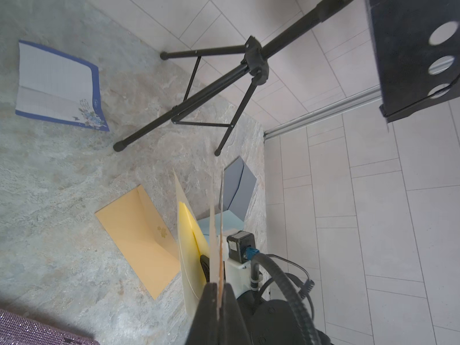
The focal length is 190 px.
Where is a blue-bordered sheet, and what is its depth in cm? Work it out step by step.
Location: (56, 86)
Endpoints: (57, 122), (69, 54)
Span in the image = √((69 − 57)² + (122 − 54)²) = 69 px
Real span ≈ 12.9 cm
Distance from the camera = focal length × real span / span in the image = 190 × 12.9 / 69 = 35.5 cm
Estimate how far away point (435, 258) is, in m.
0.514
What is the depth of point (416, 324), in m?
0.520
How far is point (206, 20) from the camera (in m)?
0.466
